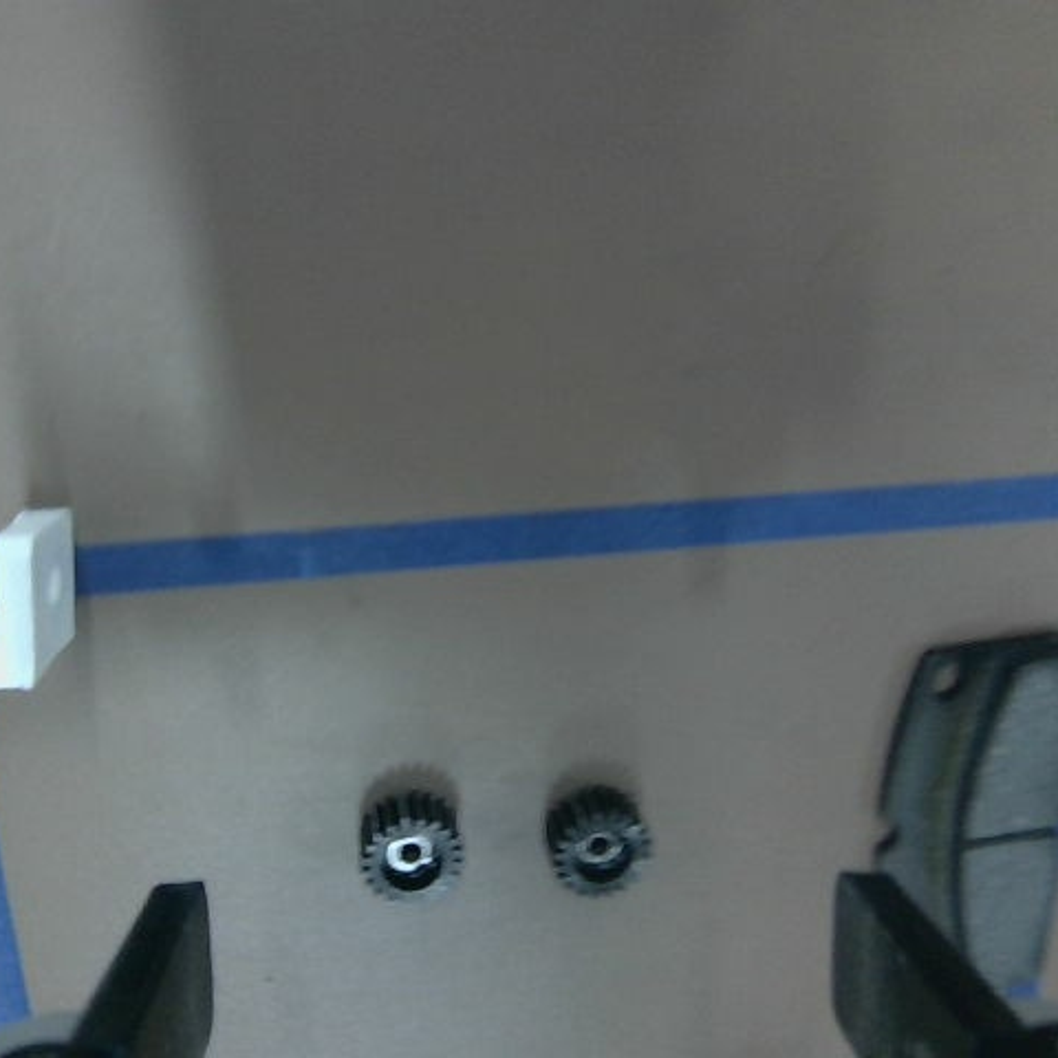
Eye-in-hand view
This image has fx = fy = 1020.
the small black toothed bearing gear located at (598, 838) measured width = 0.02 meters
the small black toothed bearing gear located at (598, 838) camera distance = 0.25 meters
